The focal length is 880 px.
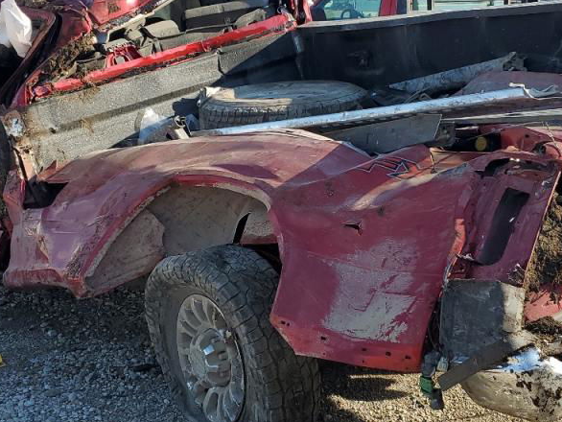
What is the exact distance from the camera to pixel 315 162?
308 cm

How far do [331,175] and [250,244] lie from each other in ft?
2.18

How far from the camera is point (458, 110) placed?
11.1 ft

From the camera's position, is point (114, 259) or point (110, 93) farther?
point (110, 93)

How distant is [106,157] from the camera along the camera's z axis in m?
3.95

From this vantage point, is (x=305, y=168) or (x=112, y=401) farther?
(x=112, y=401)

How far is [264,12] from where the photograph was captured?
553 cm

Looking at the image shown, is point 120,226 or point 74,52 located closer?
point 120,226

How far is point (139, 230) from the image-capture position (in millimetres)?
3765

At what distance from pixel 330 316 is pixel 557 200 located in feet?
2.77

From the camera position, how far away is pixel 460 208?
8.61 ft

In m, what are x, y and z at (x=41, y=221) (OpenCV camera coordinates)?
(-1.10, 0.05, 4.06)

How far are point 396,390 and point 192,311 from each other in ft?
3.34

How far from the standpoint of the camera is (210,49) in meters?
5.12

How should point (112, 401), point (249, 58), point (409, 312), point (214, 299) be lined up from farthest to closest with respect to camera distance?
point (249, 58), point (112, 401), point (214, 299), point (409, 312)

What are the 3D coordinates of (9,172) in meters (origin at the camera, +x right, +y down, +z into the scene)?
(-1.33, -0.19, 4.34)

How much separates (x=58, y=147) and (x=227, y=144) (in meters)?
1.23

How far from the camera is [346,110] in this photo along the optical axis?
4.39 m

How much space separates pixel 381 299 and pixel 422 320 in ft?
0.52

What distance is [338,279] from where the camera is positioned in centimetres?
287

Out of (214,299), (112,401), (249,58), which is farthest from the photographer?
(249,58)

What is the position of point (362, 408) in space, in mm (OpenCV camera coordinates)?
(348, 836, 3739)

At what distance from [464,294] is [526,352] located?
0.24 m
